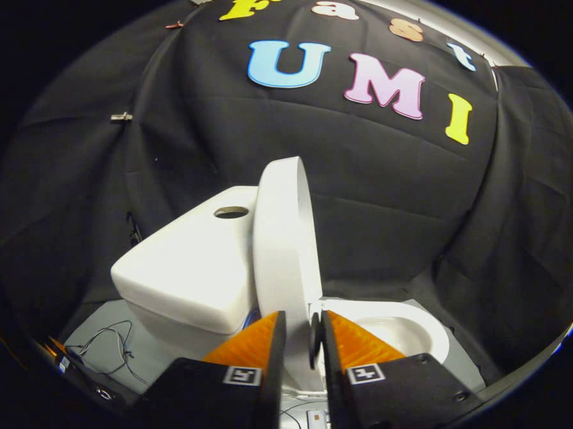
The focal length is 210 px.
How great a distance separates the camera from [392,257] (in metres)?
1.048

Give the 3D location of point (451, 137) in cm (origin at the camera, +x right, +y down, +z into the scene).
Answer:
(80.4, -46.8, 74.6)

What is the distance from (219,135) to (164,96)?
416 mm

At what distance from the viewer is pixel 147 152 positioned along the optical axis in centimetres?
81.3

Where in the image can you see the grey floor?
[143,358]

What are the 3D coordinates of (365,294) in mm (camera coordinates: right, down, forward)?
(490, 570, 1161)

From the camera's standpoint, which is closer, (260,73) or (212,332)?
(212,332)

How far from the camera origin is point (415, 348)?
0.417m

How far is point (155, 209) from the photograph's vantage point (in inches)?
36.82

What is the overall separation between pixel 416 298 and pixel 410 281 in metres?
0.143

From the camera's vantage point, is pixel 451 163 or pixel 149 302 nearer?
pixel 149 302

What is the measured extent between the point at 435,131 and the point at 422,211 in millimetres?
476

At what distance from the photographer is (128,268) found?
15.1 cm

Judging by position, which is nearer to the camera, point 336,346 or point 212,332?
point 336,346

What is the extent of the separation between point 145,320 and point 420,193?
1094 millimetres

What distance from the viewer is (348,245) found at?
3.301 ft

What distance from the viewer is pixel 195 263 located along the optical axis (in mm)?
173

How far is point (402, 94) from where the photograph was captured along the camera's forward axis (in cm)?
69.2

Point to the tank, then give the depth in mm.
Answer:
(188, 265), 169 mm
